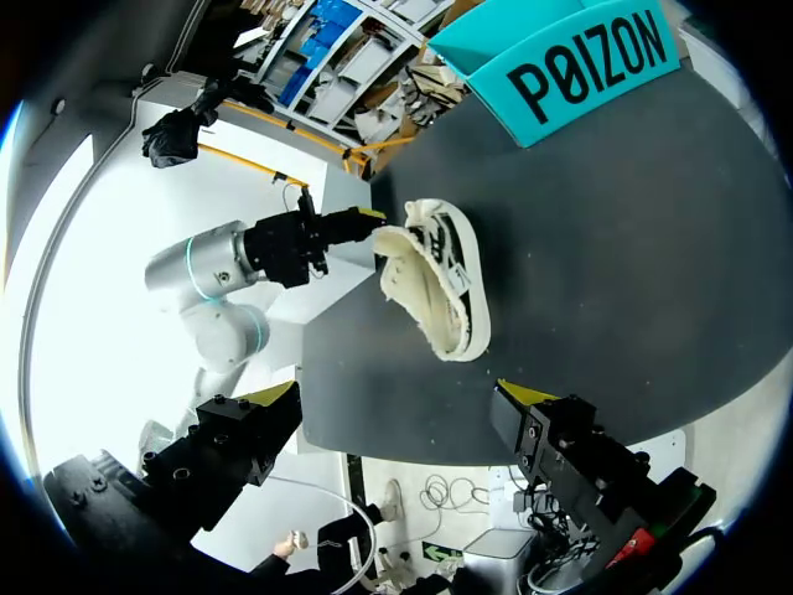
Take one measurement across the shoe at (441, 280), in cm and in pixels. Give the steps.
Physical size: about 13.2 cm
Endpoints: (382, 291), (481, 274)
Size in pixels = sqrt((481 - 382)^2 + (291 - 274)^2) = 100 px
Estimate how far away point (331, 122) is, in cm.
197.0
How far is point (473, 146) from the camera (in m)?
0.41
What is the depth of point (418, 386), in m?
0.39
